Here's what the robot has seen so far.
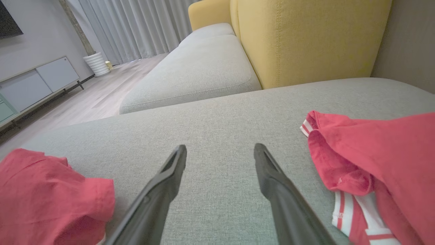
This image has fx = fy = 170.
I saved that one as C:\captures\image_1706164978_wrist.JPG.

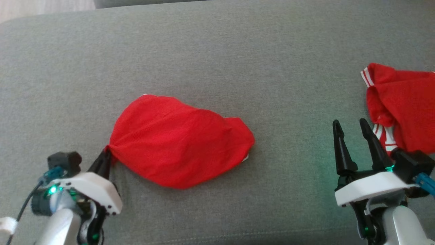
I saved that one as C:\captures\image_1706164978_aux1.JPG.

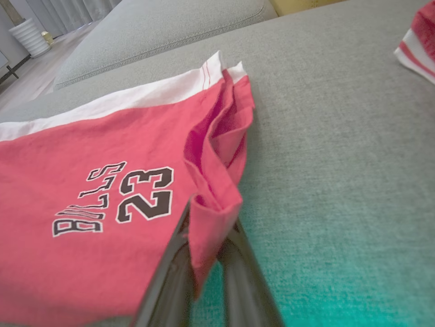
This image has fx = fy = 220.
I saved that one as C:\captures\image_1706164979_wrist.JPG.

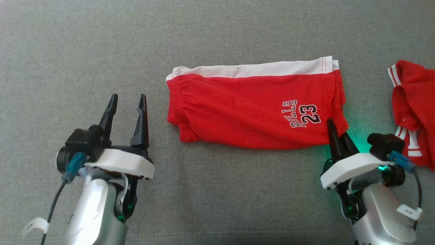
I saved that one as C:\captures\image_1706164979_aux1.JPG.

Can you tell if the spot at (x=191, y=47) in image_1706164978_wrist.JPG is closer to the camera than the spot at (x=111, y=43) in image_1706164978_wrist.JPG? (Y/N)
Y.
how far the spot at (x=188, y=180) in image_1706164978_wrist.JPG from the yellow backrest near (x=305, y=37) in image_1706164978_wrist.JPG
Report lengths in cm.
45.3
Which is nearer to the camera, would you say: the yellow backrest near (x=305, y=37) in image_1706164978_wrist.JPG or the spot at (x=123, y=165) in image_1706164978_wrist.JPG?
spot at (x=123, y=165) in image_1706164978_wrist.JPG
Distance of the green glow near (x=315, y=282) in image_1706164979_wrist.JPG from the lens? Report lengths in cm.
8.1
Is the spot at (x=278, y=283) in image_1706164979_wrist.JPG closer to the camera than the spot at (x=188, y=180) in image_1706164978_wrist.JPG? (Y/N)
Y.
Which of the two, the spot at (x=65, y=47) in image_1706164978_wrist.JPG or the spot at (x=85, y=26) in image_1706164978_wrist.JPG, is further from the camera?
spot at (x=85, y=26) in image_1706164978_wrist.JPG
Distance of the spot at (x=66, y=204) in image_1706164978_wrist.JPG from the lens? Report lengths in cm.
15.8
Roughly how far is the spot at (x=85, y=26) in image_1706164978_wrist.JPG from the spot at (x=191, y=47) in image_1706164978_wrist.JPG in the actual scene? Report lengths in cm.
336.6
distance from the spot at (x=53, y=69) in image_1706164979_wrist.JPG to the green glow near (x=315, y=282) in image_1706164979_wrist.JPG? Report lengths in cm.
267.8
